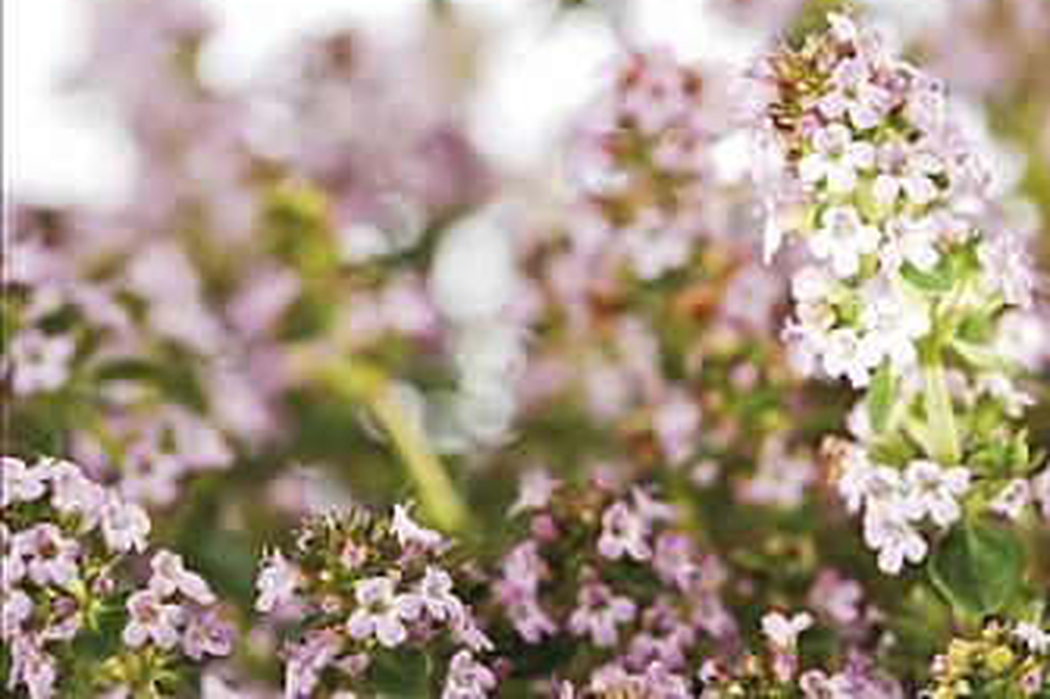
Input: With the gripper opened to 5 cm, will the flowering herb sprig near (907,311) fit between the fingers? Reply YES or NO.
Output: YES
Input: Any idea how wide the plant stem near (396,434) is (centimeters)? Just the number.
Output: 0.3
